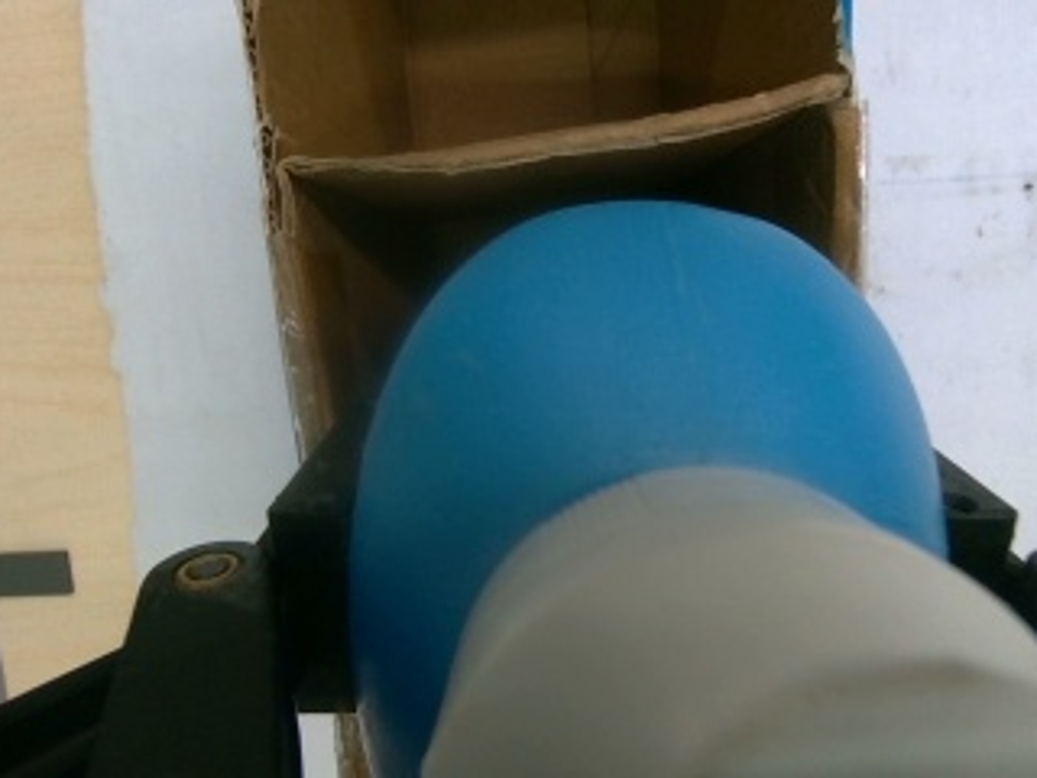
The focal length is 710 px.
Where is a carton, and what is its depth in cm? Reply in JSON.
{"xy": [465, 115], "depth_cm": 27.2}
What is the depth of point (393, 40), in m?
0.25
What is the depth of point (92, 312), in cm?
30.2
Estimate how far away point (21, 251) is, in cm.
30.0
